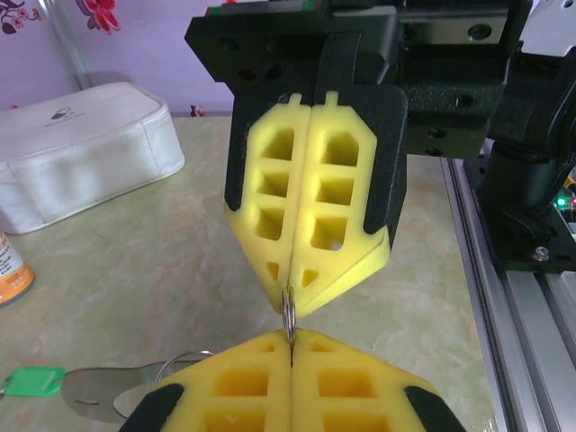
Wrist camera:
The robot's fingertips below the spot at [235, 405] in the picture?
No.

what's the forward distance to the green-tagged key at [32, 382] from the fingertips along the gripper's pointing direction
10cm.

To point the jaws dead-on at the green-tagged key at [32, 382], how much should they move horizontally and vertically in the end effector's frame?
Jog 20cm left and 17cm down.

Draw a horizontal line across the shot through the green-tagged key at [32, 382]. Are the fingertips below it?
No.

